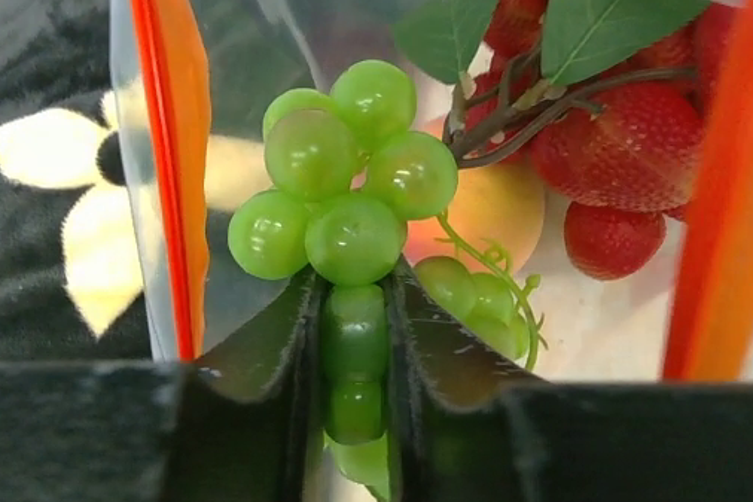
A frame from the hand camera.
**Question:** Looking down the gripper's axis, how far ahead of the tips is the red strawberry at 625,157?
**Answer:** 3.2 cm

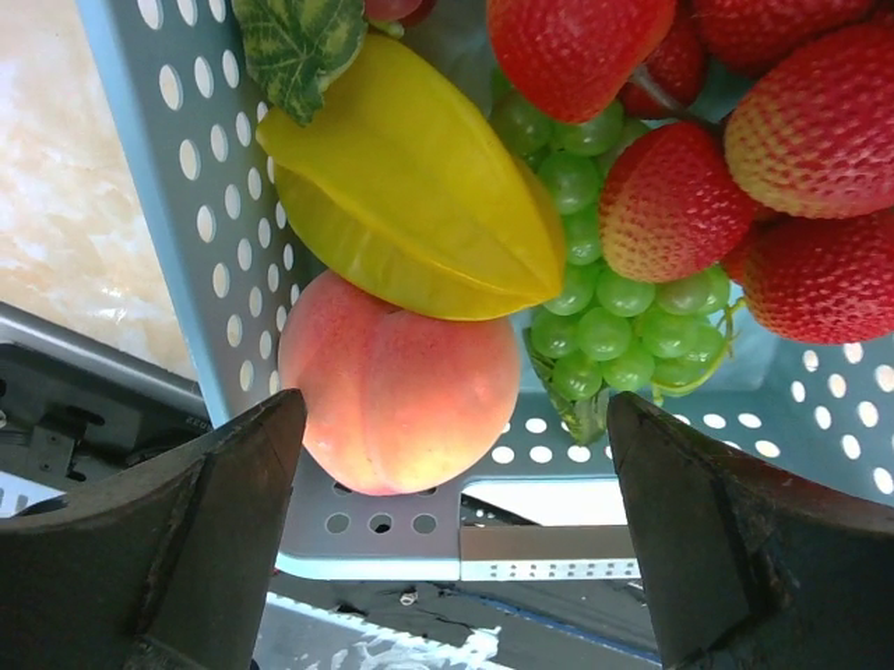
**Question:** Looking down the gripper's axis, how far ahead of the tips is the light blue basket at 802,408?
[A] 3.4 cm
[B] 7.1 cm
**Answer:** A

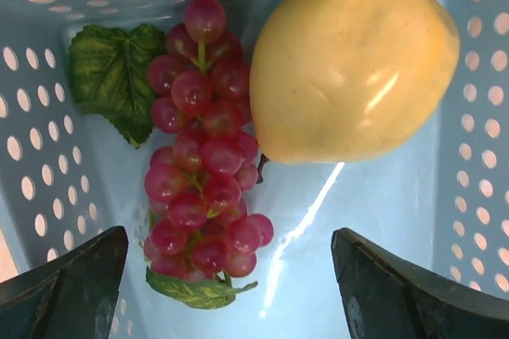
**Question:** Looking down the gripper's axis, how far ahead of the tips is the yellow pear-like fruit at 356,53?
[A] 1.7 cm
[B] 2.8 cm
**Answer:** B

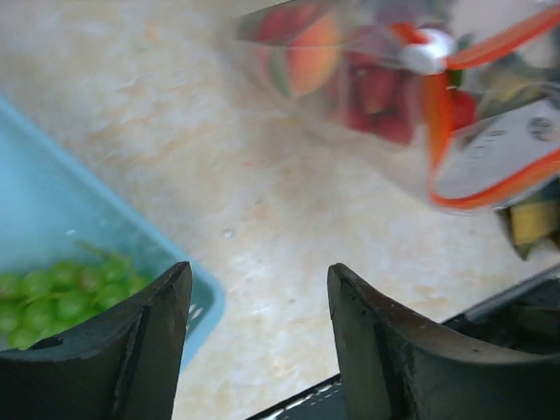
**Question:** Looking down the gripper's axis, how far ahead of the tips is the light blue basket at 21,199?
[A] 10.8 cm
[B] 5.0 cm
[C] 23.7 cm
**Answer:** A

